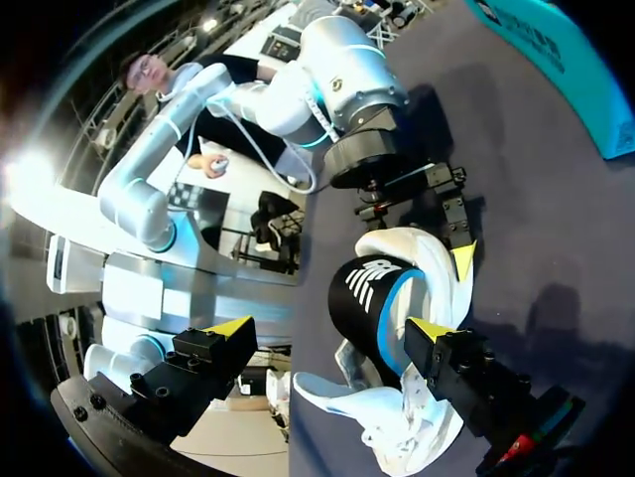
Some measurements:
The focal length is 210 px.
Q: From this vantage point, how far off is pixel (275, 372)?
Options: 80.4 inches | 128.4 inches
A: 80.4 inches
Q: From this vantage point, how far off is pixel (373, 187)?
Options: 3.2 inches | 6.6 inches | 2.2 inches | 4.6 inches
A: 6.6 inches
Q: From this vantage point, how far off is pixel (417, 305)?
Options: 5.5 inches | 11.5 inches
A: 5.5 inches
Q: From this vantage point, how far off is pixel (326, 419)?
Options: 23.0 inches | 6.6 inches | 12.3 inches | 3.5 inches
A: 12.3 inches
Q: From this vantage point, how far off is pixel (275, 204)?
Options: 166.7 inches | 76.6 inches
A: 76.6 inches
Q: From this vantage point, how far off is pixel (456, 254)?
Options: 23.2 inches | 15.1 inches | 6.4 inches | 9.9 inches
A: 6.4 inches
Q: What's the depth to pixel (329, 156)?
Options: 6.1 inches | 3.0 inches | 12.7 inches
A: 6.1 inches
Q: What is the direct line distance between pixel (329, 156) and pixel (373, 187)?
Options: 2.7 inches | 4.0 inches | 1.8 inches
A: 1.8 inches
